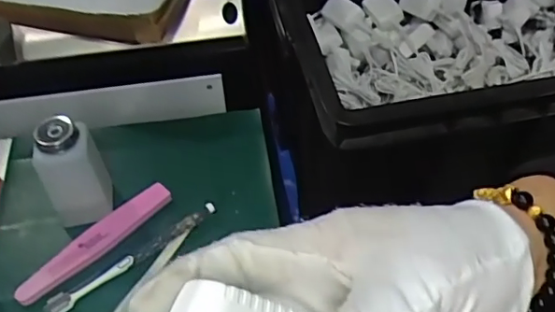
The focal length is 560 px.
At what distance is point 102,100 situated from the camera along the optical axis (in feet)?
2.45

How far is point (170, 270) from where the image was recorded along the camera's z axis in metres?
0.21

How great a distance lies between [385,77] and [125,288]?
44.4cm

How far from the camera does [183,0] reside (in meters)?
0.69

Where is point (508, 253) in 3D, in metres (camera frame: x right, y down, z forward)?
(0.088, 0.037, 0.213)

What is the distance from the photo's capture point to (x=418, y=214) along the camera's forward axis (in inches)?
9.02

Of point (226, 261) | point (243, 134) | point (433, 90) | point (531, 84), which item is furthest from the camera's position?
point (433, 90)

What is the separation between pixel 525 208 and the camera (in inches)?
9.55

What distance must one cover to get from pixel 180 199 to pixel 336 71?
28.7cm

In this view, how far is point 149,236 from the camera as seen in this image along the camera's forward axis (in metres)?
0.59

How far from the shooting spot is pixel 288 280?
0.22 metres

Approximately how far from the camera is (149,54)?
722mm

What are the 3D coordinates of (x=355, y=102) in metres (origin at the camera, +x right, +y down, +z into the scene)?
(0.102, -0.070, 0.737)

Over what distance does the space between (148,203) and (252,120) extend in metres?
0.16

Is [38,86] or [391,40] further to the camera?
[391,40]

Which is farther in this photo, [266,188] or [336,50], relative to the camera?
[336,50]

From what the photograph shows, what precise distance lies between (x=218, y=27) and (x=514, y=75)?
392 millimetres

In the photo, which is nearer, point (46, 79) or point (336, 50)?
point (46, 79)

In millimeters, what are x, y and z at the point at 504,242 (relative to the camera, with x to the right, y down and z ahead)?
(88, 33, 217)

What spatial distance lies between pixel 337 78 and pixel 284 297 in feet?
1.78

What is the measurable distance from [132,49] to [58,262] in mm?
287

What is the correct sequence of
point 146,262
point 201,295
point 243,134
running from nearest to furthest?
point 201,295, point 146,262, point 243,134

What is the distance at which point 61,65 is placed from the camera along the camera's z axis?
0.71m
